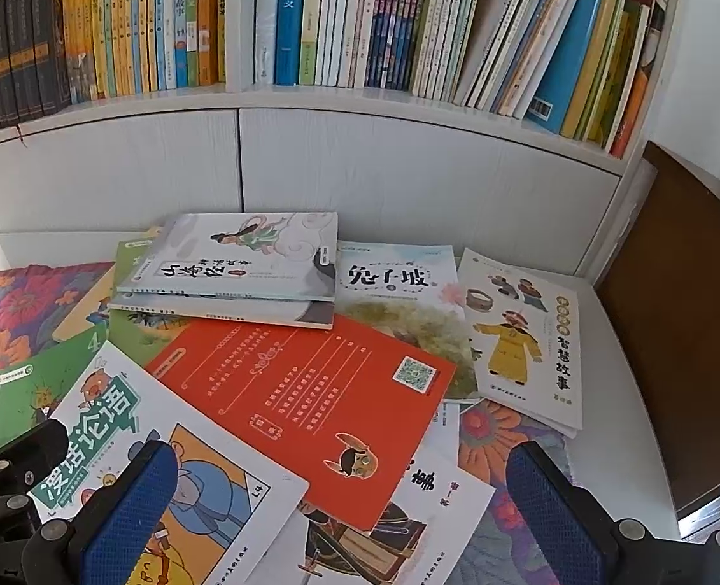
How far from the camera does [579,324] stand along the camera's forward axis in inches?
17.34

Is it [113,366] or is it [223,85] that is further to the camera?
[223,85]

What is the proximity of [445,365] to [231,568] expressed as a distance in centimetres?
23.9

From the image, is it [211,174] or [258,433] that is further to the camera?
[211,174]

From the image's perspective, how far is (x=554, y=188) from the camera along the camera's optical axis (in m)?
0.451

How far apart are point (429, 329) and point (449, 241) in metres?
0.177

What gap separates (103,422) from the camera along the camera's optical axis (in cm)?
25.3

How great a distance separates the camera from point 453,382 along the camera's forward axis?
0.329 metres

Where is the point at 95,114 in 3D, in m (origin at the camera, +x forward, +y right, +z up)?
(0.382, -0.331, 0.239)

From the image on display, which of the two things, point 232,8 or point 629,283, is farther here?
point 629,283

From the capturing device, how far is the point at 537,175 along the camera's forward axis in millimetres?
443

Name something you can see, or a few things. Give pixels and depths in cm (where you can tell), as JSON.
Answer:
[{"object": "white comic book", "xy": [183, 493]}, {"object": "white warrior book", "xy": [374, 569], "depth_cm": 21.6}, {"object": "green book", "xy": [23, 391], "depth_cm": 26.7}, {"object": "grey-white book", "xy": [240, 257], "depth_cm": 42.0}, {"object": "red book", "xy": [310, 384], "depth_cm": 30.9}, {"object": "brown cabinet", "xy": [717, 327]}]

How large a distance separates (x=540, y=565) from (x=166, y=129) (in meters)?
0.586

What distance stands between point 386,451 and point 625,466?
0.257 meters

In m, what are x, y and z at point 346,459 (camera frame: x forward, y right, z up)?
(0.267, -0.009, -0.121)

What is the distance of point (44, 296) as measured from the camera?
369 millimetres

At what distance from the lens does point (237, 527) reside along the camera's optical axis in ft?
0.721

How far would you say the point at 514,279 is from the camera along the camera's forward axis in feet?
1.561
